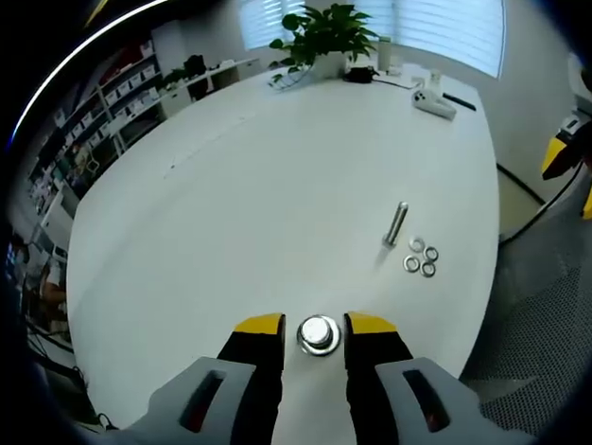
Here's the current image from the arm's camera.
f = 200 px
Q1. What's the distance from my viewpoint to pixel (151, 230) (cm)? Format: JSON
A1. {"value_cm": 28.0}

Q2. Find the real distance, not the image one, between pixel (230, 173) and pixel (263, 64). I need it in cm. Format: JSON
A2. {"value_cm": 357.1}

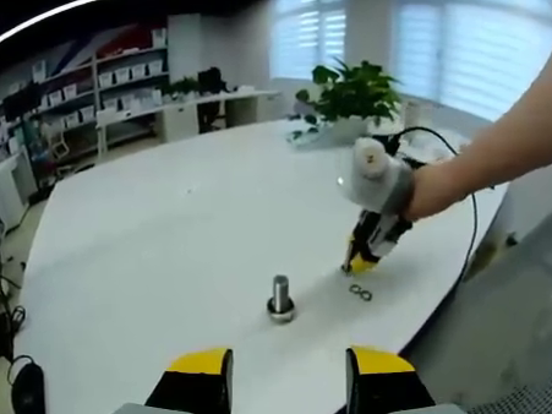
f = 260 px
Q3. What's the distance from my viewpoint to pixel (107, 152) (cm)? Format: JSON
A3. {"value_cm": 374.6}

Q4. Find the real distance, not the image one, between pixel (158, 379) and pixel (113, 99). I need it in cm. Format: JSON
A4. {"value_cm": 539.1}

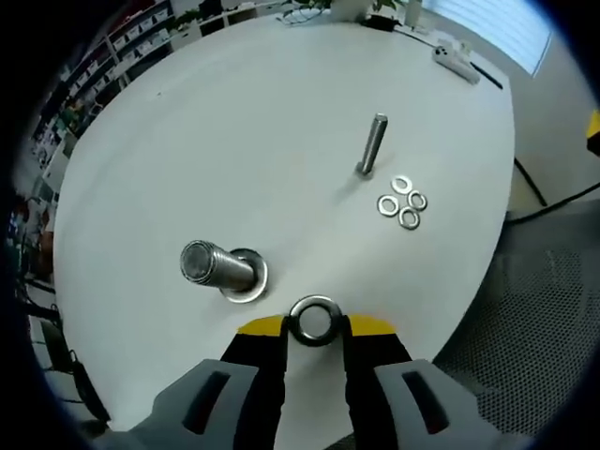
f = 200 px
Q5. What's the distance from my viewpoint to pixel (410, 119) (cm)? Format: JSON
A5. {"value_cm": 19.1}

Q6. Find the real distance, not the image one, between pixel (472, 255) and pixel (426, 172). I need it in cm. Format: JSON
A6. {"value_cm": 9.1}

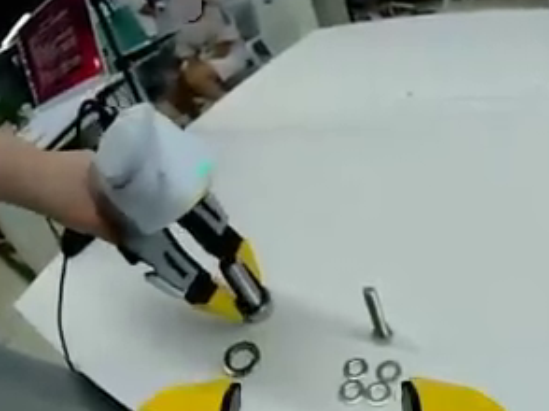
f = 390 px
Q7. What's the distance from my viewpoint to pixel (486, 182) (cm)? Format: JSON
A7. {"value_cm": 38.7}

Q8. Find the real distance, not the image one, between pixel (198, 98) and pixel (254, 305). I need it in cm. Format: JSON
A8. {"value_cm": 239.6}

